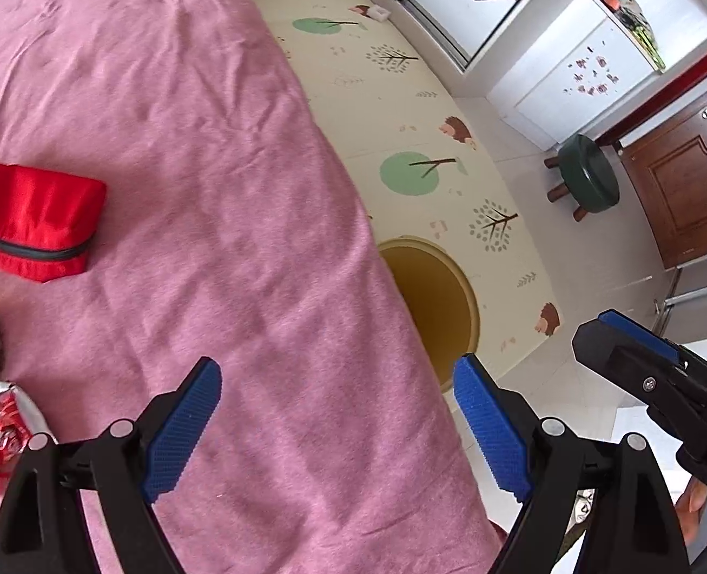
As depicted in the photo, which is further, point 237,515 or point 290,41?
point 290,41

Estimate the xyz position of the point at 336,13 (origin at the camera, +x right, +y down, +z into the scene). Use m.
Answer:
(-0.059, -1.187, 1.088)

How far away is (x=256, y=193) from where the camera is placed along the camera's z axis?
265 mm

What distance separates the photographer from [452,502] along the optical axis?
24.7cm

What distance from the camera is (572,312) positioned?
111.5cm

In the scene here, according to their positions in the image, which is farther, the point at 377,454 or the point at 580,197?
the point at 580,197

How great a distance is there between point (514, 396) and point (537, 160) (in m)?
1.52

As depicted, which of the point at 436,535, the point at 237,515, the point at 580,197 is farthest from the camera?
the point at 580,197

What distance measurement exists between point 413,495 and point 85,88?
516 millimetres

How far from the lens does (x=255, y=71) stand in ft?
0.98

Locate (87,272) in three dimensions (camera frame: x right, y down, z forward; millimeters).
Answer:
(-207, -9, 200)

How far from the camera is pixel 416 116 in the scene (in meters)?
1.05

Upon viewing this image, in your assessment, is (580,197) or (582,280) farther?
(582,280)

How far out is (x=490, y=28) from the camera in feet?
2.82

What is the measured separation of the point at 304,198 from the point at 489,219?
36.12 inches

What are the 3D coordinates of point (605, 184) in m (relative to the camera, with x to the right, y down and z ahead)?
(1.028, -0.397, 1.018)

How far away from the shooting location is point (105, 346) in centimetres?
19.5

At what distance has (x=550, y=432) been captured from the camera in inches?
2.77

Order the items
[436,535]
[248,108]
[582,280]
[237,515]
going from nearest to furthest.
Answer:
[237,515] → [436,535] → [248,108] → [582,280]

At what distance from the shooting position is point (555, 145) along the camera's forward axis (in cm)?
123.4

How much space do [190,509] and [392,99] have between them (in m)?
1.21

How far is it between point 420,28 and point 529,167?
2.487 feet

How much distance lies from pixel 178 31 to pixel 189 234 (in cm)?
27.8
